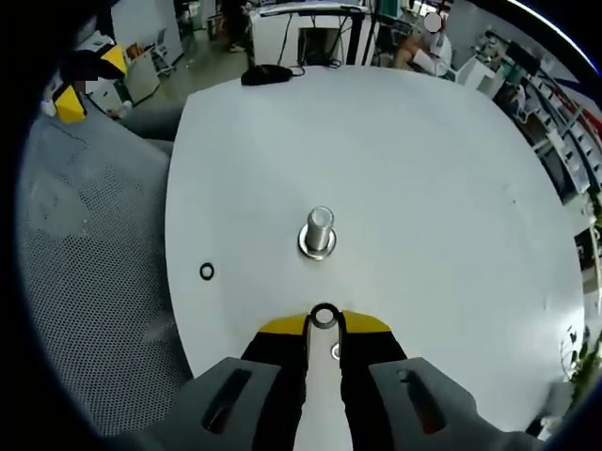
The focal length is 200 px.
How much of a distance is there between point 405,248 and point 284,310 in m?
0.148

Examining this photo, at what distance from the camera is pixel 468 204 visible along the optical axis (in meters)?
0.247

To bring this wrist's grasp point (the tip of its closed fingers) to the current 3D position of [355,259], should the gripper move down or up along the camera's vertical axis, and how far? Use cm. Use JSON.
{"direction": "up", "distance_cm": 2.1}

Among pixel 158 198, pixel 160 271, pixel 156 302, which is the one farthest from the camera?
pixel 158 198

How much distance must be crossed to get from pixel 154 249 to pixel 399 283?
297mm

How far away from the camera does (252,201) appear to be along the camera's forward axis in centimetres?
22.2

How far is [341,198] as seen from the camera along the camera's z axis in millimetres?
230

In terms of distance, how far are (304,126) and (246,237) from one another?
0.623 ft

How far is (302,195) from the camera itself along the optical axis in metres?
0.229

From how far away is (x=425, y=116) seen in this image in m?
0.332

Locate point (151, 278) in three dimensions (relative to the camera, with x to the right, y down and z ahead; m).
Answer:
(-0.199, 0.063, 0.173)

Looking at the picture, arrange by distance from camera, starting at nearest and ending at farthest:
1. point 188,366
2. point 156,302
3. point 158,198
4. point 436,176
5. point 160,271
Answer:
1. point 188,366
2. point 156,302
3. point 160,271
4. point 158,198
5. point 436,176

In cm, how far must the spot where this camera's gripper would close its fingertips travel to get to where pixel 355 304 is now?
6.6

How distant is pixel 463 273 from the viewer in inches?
7.96

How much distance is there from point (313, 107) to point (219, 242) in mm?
267

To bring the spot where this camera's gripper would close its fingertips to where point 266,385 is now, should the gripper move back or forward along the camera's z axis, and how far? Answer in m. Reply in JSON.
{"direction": "back", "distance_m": 0.079}

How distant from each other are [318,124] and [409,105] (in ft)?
0.756

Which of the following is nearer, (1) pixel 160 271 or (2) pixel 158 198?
(1) pixel 160 271

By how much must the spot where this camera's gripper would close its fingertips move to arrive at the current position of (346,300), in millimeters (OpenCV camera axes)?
(18, 18, 58)

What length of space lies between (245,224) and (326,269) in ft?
0.328

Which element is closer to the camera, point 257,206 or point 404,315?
point 404,315

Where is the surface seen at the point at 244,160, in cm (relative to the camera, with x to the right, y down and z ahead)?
(-9.8, -8.9, 24.6)

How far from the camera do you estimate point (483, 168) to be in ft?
0.950

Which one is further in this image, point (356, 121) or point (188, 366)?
point (356, 121)

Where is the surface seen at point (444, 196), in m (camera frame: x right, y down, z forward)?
(0.186, -0.043, 0.247)

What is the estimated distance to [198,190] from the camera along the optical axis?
22.4cm

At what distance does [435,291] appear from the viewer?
19.2 centimetres
